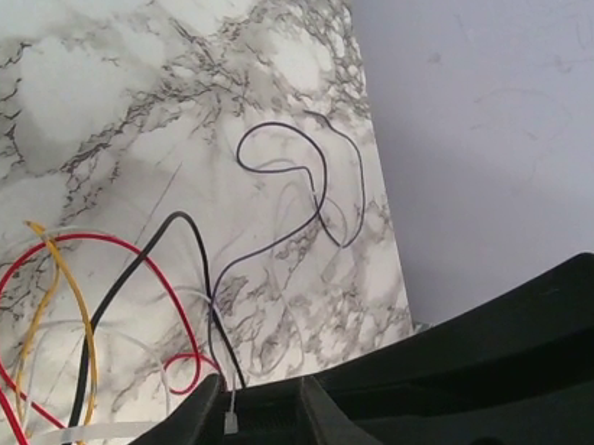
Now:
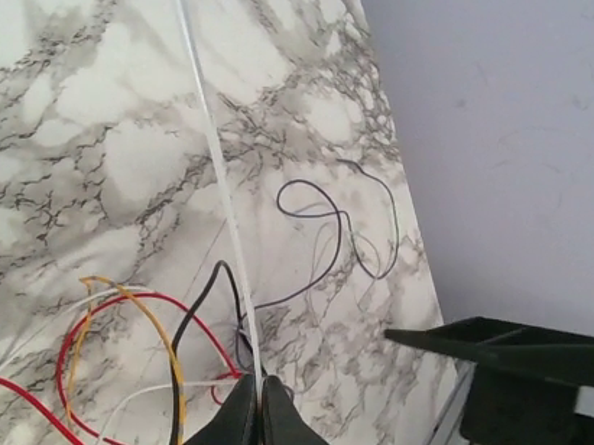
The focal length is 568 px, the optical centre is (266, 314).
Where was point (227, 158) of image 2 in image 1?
[179, 98]
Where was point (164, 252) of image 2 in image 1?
[97, 208]
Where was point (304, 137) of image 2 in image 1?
[268, 82]
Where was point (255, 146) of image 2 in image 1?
[212, 87]
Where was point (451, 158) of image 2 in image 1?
[422, 118]
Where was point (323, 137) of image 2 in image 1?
[289, 84]
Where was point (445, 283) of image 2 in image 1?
[409, 253]
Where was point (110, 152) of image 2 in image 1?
[28, 77]
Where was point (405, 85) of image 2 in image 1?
[377, 35]
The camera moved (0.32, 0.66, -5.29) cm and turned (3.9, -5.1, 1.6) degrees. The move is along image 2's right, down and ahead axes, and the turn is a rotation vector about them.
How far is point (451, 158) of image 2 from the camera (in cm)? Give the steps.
Same point in image 1: (422, 118)
Lens distortion: small
Without the rotation = (422, 118) rotated by (-3.9, 5.1, -1.6) degrees = (469, 151)
Parallax in x = 469 − 451 = 18 px
Pixels from centre = 469 − 266 = 203 px
Depth = (focal length × move right − pixels from centre × move ahead) / parallax = (568 × 0.32 − 203 × (-5.29)) / 18 = (181.76 − (-1073.87)) / 18 = 1255.63 / 18 = 69.8 cm
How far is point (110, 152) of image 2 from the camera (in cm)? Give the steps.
Same point in image 1: (28, 77)
Lens distortion: small
Without the rotation = (28, 77) rotated by (-3.9, 5.1, -1.6) degrees = (85, 134)
Parallax in x = 85 − 110 = -25 px
Pixels from centre = 85 − 266 = -181 px
Depth = (focal length × move right − pixels from centre × move ahead) / parallax = (568 × 0.32 − (-181) × (-5.29)) / (-25) = (181.76 − 957.49) / (-25) = -775.73 / (-25) = 31.0 cm
